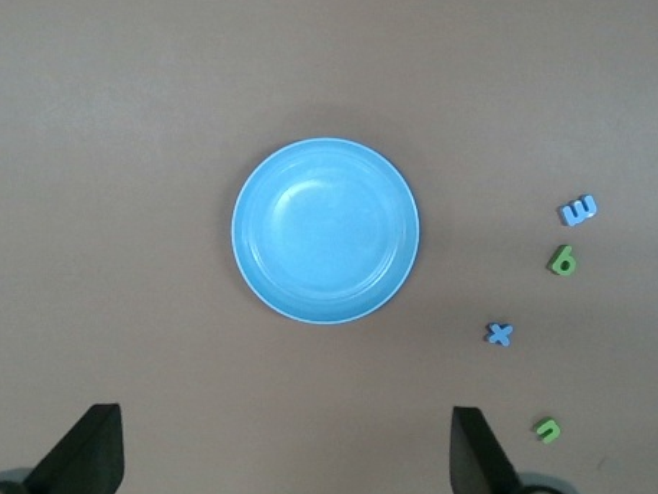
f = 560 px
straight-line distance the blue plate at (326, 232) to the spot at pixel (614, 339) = 36.2 cm
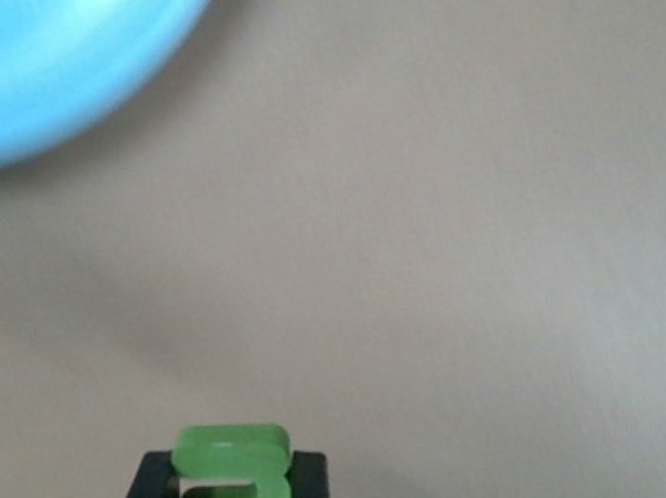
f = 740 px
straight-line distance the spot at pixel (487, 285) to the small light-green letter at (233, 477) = 11.5 cm
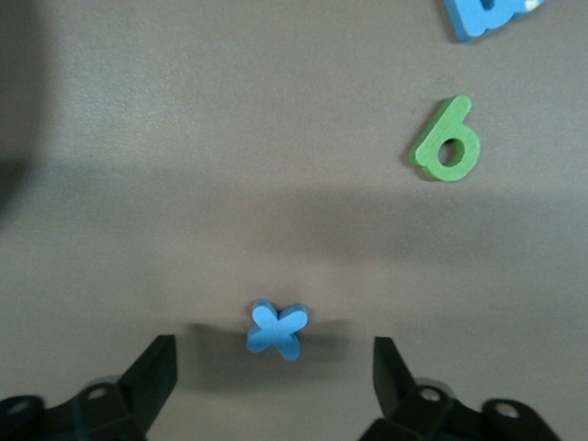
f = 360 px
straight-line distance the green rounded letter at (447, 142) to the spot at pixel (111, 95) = 14.1 cm
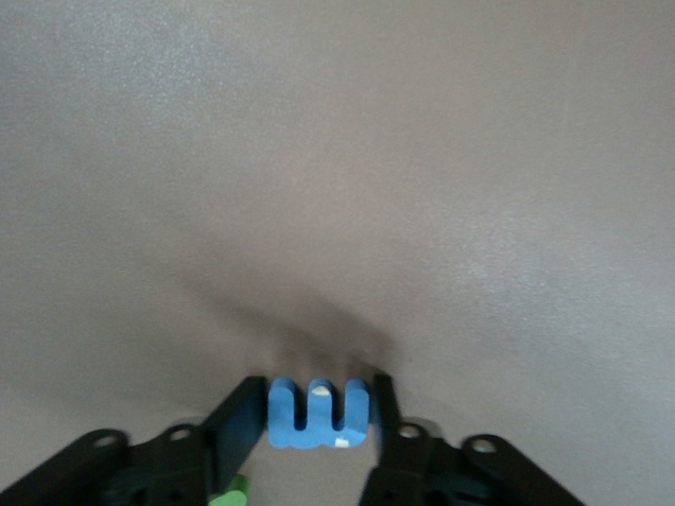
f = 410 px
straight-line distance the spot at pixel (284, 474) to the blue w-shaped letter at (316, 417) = 3.2 cm
